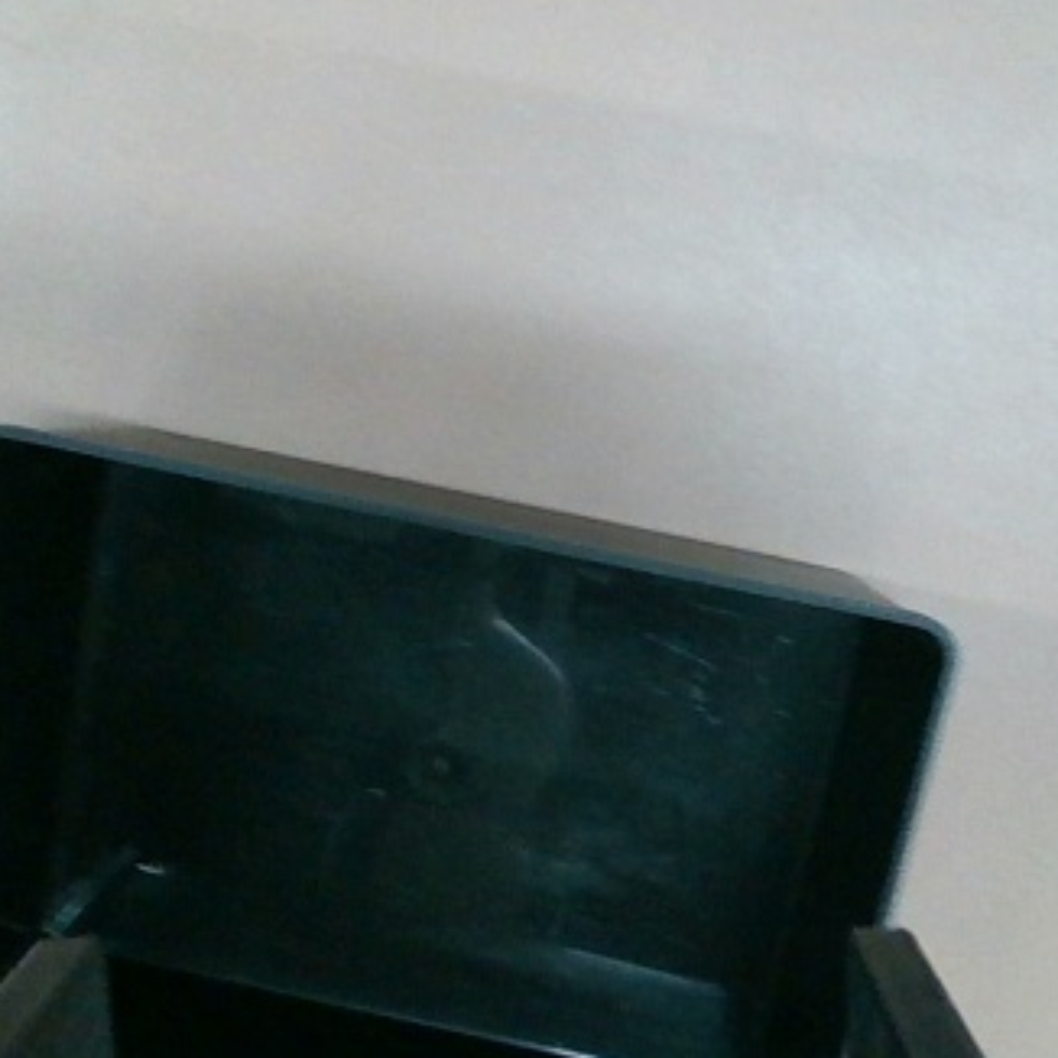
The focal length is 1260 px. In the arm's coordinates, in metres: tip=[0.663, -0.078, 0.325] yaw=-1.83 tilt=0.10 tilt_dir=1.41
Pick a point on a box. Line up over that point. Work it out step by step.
Box: pixel (472, 829)
Going straight down, the gripper lands at: (609, 543)
Error right in the image ≈ -0.050 m
Error up in the image ≈ -0.106 m
Image right, in the arm's axes = (cos(yaw), sin(yaw)) = (cos(-1.83), sin(-1.83)) = (-0.256, -0.967)
Image up, in the arm's axes = (-sin(yaw), cos(yaw)) = (0.967, -0.256)
Move = error right · image right + error up · image up = -0.050 · (-0.256, -0.967) + (-0.106) · (0.967, -0.256) = (-0.090, 0.075) m
Goal = tip + move = (0.663, -0.078) + (-0.090, 0.075) = (0.573, -0.003) m
Length of the move = √((-0.090)² + 0.075²) = 0.117 m
Lined up before the move (within 0.02 m)? 0.117 ≥ 0.02, so no
